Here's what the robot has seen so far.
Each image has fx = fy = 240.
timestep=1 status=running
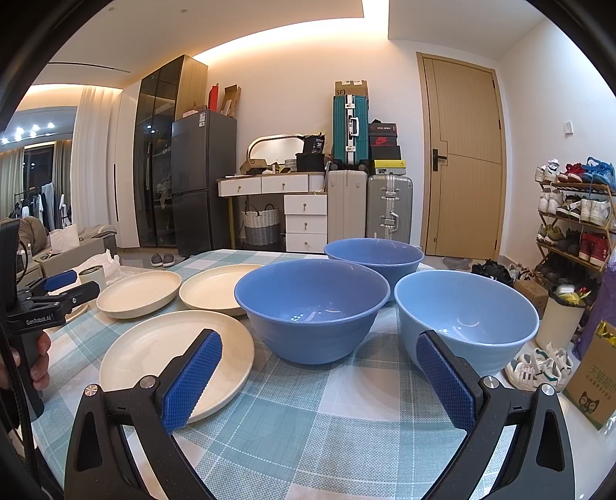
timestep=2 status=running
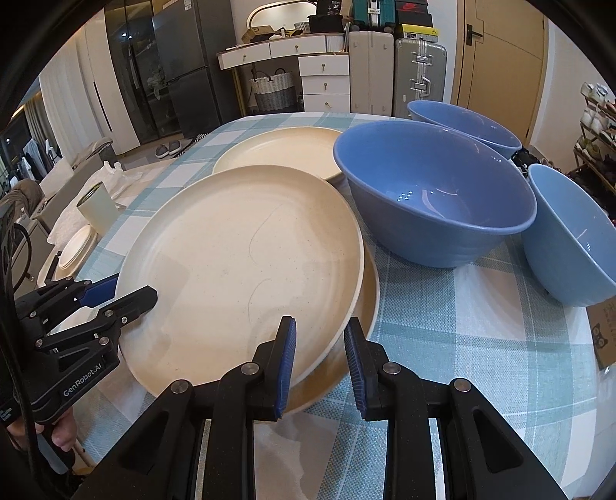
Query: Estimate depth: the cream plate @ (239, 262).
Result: 17.4 centimetres.
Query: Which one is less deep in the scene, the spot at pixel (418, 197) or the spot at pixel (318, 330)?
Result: The spot at pixel (318, 330).
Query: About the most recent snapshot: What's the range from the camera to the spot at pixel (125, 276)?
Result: 15.8 centimetres.
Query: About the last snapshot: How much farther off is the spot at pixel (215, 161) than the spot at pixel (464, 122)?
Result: 8.4 centimetres.
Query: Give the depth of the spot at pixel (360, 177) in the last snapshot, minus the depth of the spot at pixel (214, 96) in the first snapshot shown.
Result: -190.6 centimetres.
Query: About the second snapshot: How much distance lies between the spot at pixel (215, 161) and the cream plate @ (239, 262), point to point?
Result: 31.1 centimetres.
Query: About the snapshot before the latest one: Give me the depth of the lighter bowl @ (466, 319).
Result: 27.6 centimetres.
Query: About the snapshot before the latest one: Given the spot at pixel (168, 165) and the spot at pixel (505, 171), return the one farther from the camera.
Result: The spot at pixel (168, 165).
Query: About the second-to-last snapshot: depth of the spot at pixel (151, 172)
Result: 231.7 centimetres.
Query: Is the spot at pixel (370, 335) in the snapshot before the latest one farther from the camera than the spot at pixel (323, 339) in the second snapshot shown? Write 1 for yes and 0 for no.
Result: 1
